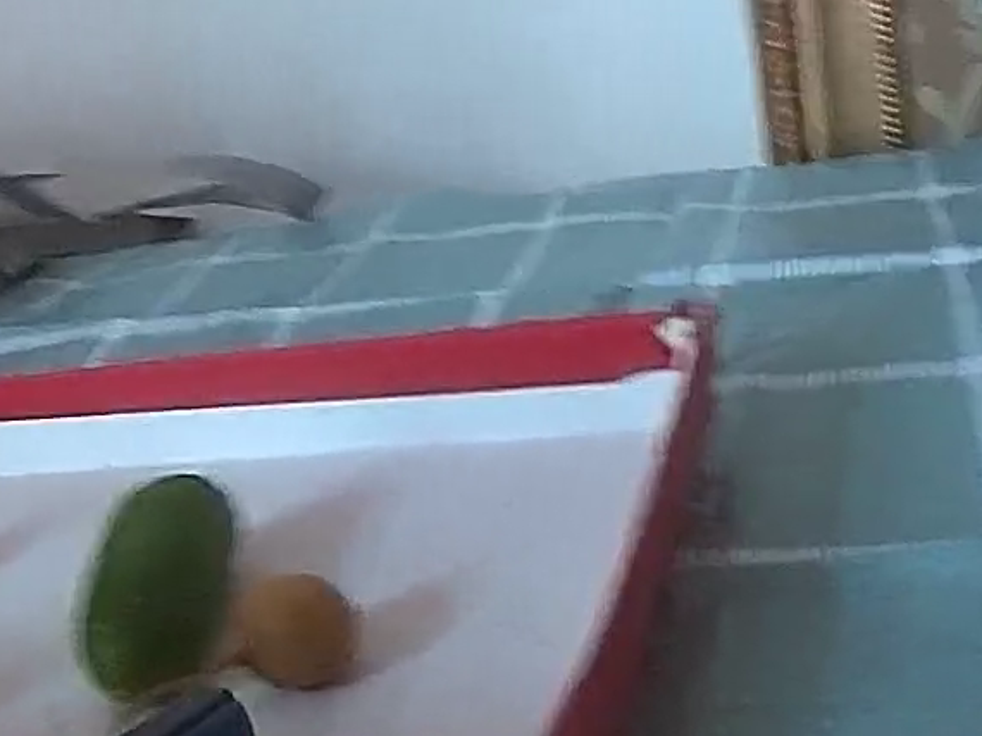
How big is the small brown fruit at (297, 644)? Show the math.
True size ≈ 2.5 cm
Edges: (297, 574), (297, 688)
Size in pixels = 688 - 574 = 114 px
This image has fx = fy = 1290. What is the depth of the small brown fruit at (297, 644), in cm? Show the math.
Distance = focal length · true size / size in pixels = 1290 · 2.5 / 114 = 28.3 cm
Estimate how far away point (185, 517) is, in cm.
29.8
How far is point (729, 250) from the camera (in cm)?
53.1
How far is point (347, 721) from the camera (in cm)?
25.9
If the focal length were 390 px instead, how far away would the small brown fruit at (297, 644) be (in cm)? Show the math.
Distance = focal length · true size / size in pixels = 390 · 2.5 / 114 = 8.6 cm
